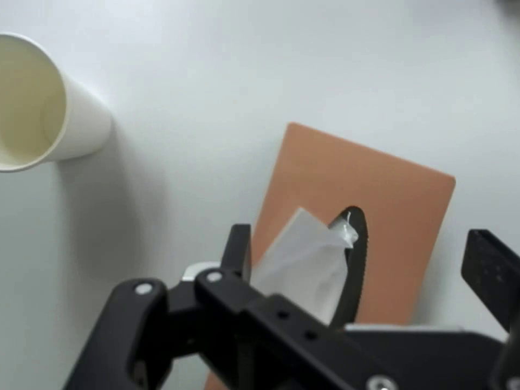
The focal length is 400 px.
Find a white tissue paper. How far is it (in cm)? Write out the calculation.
Location: (293, 259)
Edges: (273, 242), (345, 277)
Size in pixels = sqrt((345 - 273)**2 + (277 - 242)**2) = 80 px
Real size ~ 4.9 cm
Distance from the camera = focal length * real size / size in pixels = 400 * 4.9 / 80 = 24.5 cm
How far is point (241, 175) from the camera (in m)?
0.37
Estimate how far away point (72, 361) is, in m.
0.38
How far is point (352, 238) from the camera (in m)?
0.25
